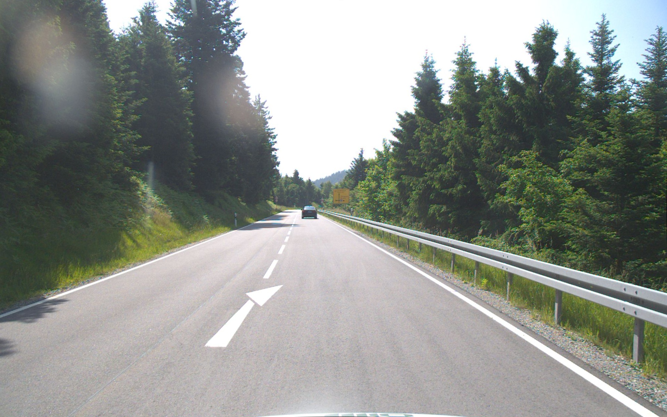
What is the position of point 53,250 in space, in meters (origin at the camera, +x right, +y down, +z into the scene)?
(-7.65, 1.15, 15.03)

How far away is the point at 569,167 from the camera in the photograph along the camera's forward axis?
2630cm

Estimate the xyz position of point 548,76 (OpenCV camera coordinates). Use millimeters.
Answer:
(11088, -6504, 29704)

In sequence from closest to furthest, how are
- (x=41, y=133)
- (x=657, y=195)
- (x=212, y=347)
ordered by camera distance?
(x=212, y=347), (x=41, y=133), (x=657, y=195)

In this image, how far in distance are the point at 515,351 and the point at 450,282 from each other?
555cm

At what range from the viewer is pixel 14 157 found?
47.8 feet

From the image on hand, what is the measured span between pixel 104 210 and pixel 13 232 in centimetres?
706

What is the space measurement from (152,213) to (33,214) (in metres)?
12.7

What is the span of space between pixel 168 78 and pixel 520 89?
24.9 metres

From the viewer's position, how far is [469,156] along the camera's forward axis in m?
35.4

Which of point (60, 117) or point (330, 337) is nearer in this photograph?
point (330, 337)

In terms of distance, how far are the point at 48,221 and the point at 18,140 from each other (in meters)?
3.45

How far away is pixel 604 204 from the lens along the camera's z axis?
1880cm

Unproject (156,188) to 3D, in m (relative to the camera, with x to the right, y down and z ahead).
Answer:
(-12.13, -1.07, 37.25)

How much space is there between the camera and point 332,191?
3044 inches

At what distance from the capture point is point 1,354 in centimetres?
606

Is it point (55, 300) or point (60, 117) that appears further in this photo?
point (60, 117)

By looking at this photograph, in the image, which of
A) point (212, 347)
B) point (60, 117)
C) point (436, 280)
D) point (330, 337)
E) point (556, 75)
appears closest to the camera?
point (212, 347)

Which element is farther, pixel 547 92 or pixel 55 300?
pixel 547 92

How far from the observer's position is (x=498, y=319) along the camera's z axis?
7.74 meters

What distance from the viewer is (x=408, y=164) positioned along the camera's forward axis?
44750mm

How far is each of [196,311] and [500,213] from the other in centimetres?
2779

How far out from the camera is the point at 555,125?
30.7 metres
